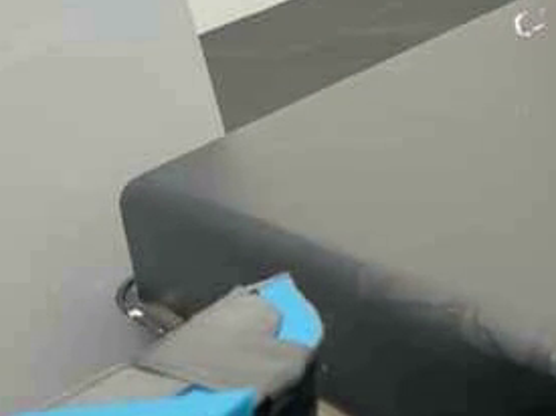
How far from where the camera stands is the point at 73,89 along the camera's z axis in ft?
0.96

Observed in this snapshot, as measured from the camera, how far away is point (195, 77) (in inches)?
12.78

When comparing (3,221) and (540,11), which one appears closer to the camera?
(3,221)

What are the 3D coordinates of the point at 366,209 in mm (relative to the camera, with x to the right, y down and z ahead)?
(22, 0, 235)

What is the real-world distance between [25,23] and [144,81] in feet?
0.16

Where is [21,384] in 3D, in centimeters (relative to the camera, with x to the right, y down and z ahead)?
(-8.4, 5.9, 29.0)

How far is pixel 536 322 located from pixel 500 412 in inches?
0.73

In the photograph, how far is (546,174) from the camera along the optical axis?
0.752 feet

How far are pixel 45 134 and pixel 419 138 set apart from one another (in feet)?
0.38

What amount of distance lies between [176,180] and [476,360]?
12.9 centimetres

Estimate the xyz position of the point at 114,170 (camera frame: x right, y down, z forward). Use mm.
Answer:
(-56, -13, 306)

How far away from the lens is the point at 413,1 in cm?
81.4

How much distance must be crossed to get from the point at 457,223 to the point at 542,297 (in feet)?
0.13

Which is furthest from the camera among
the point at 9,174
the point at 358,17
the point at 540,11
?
the point at 358,17

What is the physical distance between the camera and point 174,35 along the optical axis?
0.32 metres

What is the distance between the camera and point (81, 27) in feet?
0.96

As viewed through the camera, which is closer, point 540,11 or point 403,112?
point 403,112

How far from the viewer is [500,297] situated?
18.5 cm

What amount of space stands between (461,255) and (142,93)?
14.6 cm

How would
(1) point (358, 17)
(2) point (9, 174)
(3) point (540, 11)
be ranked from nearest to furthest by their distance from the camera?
(2) point (9, 174), (3) point (540, 11), (1) point (358, 17)

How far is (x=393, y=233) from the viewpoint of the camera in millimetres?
219

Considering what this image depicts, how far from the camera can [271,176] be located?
0.882ft
